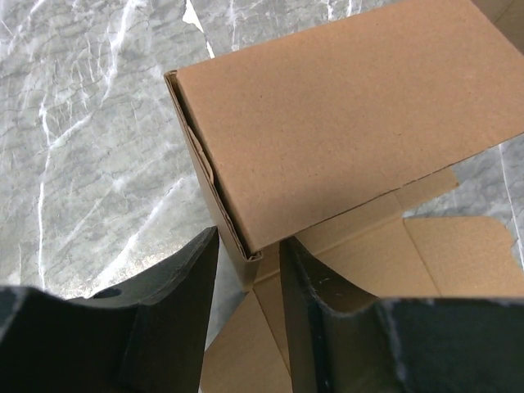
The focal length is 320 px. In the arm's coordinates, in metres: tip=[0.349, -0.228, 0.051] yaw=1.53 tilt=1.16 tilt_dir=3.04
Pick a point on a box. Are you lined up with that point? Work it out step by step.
Box: pixel (322, 130)
Spot straight below the gripper: (248, 236)
Offset right in the image ≈ 0.015 m
Offset up in the image ≈ 0.020 m
Image right, in the arm's axes = (cos(yaw), sin(yaw)) = (cos(1.53), sin(1.53)) = (0.041, 0.999)
Image up, in the arm's axes = (-sin(yaw), cos(yaw)) = (-0.999, 0.041)
Move = offset right · image right + offset up · image up = 0.015 · (0.041, 0.999) + 0.020 · (-0.999, 0.041) = (-0.019, 0.016) m
New position = tip + move = (0.349, -0.228) + (-0.019, 0.016) = (0.330, -0.212) m
Length of the move = √((-0.019)² + 0.016²) = 0.025 m
Lined up (within 0.02 m)? 0.025 ≥ 0.02, so no
